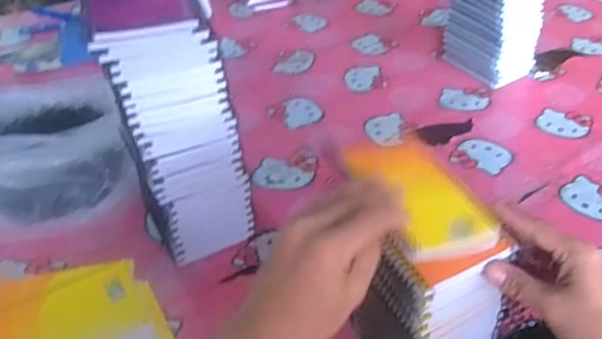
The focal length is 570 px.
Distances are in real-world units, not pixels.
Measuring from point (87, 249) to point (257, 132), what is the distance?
27.6 centimetres

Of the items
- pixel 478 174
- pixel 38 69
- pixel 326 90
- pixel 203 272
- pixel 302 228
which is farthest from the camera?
pixel 38 69

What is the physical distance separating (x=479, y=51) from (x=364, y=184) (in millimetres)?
572

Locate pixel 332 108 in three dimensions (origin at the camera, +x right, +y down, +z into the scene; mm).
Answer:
(53, -97, 914)

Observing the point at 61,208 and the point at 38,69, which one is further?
the point at 38,69

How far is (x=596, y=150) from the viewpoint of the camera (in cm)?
77.0

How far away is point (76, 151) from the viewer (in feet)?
2.294

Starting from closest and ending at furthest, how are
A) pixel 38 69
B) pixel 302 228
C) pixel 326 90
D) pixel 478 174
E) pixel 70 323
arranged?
pixel 302 228 → pixel 70 323 → pixel 478 174 → pixel 326 90 → pixel 38 69

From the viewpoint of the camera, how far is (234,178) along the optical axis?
64.5cm

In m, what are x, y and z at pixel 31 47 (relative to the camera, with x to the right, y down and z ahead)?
(-0.446, -0.209, 1.066)

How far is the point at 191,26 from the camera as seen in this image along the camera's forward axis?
511 mm

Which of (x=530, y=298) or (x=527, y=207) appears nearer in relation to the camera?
(x=530, y=298)

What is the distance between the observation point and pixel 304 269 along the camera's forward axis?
368mm

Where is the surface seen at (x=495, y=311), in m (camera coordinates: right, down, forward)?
(0.173, 0.126, 0.493)

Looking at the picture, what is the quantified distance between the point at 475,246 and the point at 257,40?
2.567ft

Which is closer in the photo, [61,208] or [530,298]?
[530,298]

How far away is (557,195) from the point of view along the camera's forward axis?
0.699 m

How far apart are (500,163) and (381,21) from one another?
1.655 feet

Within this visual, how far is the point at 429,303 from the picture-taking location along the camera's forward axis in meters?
0.422

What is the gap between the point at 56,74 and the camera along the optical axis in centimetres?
107.0

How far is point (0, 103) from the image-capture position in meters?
0.921

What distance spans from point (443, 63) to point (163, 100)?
58.6 centimetres

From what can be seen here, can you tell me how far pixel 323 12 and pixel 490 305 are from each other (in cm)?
84.8
